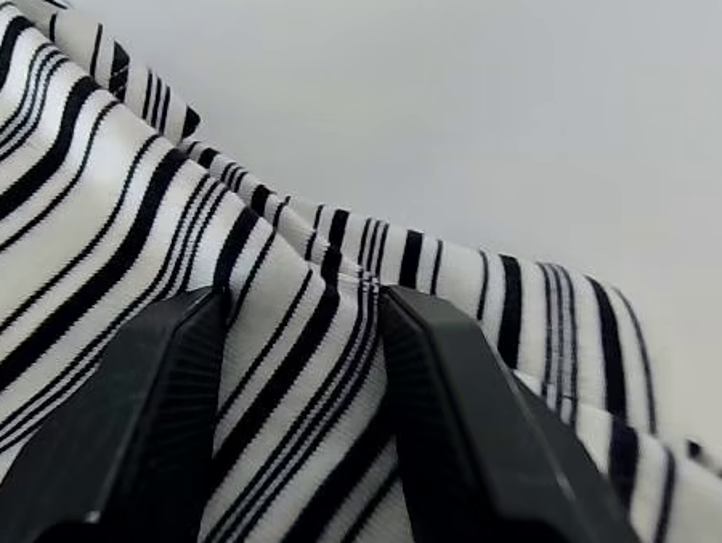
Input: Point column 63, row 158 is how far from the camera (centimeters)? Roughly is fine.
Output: 11
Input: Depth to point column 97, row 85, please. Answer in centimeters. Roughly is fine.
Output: 11
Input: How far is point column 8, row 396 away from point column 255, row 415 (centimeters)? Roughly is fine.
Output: 5
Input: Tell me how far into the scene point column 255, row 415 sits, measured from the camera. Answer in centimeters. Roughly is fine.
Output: 9
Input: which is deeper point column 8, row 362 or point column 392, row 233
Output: point column 392, row 233
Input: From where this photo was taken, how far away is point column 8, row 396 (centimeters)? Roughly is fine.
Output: 8
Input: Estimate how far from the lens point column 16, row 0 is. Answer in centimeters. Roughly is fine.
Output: 12
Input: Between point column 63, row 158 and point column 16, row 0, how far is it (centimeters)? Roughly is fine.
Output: 5
